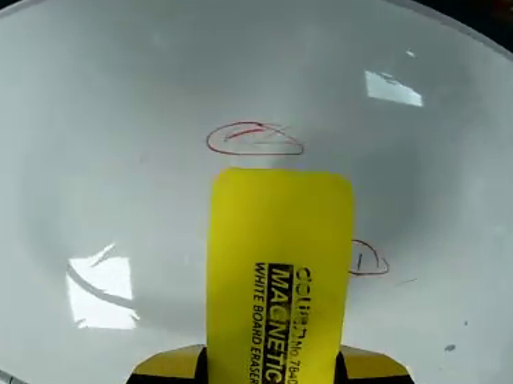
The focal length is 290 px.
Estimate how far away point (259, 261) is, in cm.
8.8
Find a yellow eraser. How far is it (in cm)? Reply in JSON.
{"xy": [280, 231], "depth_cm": 8.9}
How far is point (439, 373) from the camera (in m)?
0.22
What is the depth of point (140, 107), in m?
0.17
